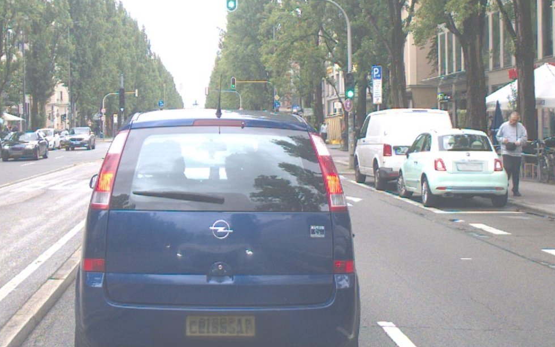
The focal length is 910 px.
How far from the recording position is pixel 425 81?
7254 cm

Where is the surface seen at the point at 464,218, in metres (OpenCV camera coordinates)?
(3.18, 0.73, 15.88)

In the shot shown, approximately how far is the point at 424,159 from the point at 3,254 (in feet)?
35.8

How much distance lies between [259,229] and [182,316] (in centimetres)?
63

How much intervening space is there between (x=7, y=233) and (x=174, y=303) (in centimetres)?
784

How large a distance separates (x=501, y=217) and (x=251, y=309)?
1170 cm

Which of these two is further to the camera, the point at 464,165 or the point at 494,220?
the point at 464,165

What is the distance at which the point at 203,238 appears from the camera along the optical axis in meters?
4.88

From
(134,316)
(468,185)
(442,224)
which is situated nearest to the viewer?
(134,316)

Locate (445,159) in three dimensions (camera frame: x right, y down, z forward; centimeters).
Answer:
(328, -27, 1815)

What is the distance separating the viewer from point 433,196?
1818 cm

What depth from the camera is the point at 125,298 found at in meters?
4.93

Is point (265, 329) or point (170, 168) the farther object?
point (170, 168)

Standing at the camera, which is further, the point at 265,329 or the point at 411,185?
the point at 411,185

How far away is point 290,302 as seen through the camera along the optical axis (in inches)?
195

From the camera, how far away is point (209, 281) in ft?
16.0

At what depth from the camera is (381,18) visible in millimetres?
44463

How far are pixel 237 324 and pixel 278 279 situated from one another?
12.6 inches

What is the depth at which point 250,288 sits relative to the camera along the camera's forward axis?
16.2ft

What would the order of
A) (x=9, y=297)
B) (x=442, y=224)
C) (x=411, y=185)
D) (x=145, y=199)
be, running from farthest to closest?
(x=411, y=185), (x=442, y=224), (x=9, y=297), (x=145, y=199)

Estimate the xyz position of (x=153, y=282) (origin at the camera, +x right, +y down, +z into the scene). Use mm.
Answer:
(-667, 562, 4912)

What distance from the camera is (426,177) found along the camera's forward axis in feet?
61.2

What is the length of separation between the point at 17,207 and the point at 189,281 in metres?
11.8
